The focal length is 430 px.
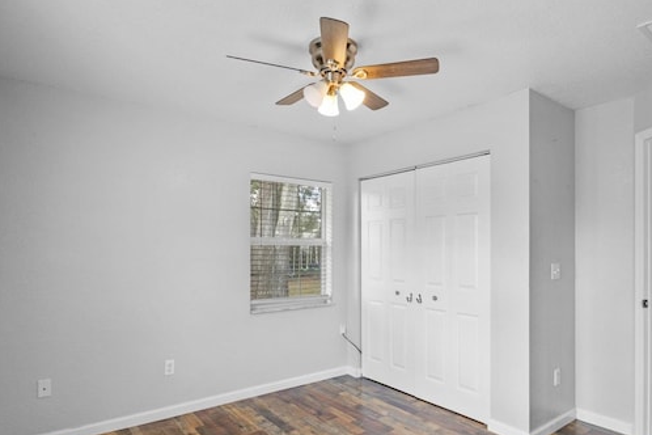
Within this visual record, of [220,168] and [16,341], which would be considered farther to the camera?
[220,168]

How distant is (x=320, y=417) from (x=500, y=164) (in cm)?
240

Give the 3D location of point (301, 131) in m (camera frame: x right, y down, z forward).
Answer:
(-0.22, -0.82, 4.14)

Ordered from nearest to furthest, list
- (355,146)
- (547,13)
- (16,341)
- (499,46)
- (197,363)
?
(547,13)
(499,46)
(16,341)
(197,363)
(355,146)

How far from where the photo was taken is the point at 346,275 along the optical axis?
15.1ft

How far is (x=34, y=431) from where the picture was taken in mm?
3016

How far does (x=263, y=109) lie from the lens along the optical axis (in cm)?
351

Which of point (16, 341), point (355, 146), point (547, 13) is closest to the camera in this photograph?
point (547, 13)

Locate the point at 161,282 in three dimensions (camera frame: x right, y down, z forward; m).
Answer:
(-1.29, 0.52, 3.51)

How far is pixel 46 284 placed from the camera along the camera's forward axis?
10.1 feet

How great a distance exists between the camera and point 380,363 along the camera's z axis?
13.8 feet

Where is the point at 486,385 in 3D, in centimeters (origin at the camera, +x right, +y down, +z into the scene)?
(123, 128, 316)

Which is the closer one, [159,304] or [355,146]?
[159,304]

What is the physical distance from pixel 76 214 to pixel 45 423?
1430 mm

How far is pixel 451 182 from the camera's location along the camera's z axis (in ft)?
11.6

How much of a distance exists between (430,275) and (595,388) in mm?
1522

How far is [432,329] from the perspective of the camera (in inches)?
145

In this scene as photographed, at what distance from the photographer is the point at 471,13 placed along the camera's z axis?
1.99m

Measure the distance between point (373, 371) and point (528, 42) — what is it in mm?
3269

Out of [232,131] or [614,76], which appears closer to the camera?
[614,76]

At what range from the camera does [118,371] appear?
3.31 meters

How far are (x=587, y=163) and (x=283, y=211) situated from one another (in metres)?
2.71

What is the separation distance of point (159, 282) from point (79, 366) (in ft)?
2.49
